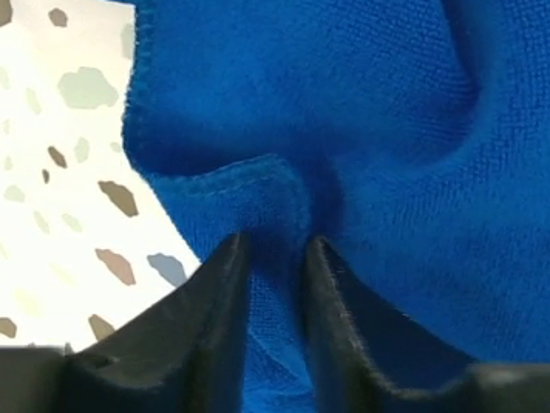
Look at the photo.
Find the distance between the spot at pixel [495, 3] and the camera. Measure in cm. 12.0 cm.
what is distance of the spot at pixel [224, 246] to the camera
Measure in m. 0.131 m.
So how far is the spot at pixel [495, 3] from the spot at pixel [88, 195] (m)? 0.165 m.
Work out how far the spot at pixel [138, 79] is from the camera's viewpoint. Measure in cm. 14.6 cm.
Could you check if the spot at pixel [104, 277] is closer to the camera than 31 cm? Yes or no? Yes.
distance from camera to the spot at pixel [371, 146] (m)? 0.141 m.
